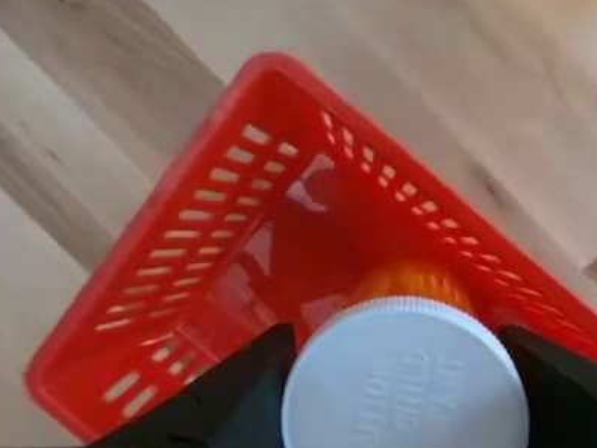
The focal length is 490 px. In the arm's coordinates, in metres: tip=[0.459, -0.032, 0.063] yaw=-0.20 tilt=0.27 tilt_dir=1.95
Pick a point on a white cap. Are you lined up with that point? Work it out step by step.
White cap: pixel (306, 413)
Going straight down, the gripper lands at: (405, 341)
Gap right in the image ≈ -0.015 m
Gap up in the image ≈ -0.004 m
Image right, in the arm's axes = (cos(yaw), sin(yaw)) = (cos(-0.20), sin(-0.20)) = (0.980, -0.199)
Image up, in the arm's axes = (-sin(yaw), cos(yaw)) = (0.199, 0.980)
Move = gap right × image right + gap up × image up = -0.015 × (0.980, -0.199) + (-0.004) × (0.199, 0.980) = (-0.015, -0.001) m
Goal = tip + move = (0.459, -0.032) + (-0.015, -0.001) = (0.444, -0.033) m
Distance to move = √((-0.015)² + (-0.001)²) = 0.015 m
Lined up (within 0.02 m)? 0.015 < 0.02, so yes
